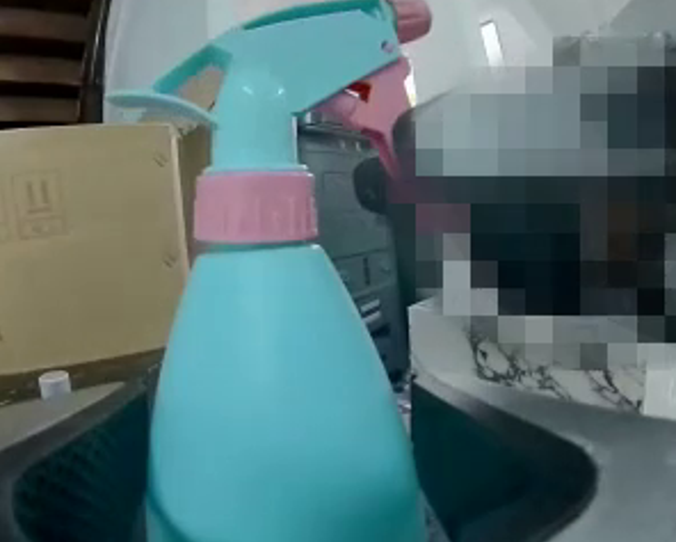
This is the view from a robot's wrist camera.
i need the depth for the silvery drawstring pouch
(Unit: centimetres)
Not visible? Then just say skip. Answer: skip
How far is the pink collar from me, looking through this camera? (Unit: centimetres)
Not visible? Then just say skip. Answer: 7 centimeters
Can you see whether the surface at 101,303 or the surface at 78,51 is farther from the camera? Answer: the surface at 78,51
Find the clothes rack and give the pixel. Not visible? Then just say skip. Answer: skip
